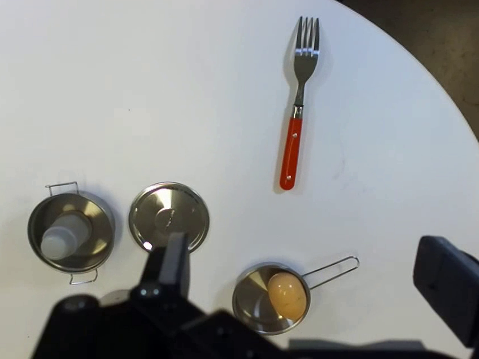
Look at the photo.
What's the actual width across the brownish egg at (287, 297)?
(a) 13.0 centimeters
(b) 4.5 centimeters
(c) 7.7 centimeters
(b) 4.5 centimeters
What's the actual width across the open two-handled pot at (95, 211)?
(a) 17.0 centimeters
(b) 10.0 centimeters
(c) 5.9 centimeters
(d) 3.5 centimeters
(b) 10.0 centimeters
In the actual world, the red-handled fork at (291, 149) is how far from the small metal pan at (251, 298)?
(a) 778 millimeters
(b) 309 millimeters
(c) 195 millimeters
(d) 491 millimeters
(c) 195 millimeters
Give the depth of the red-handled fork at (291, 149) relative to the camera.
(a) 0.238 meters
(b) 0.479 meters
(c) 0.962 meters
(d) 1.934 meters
(b) 0.479 meters
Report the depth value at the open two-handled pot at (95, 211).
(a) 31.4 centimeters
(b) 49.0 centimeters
(b) 49.0 centimeters
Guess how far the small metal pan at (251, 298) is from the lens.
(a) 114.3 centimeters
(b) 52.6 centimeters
(b) 52.6 centimeters
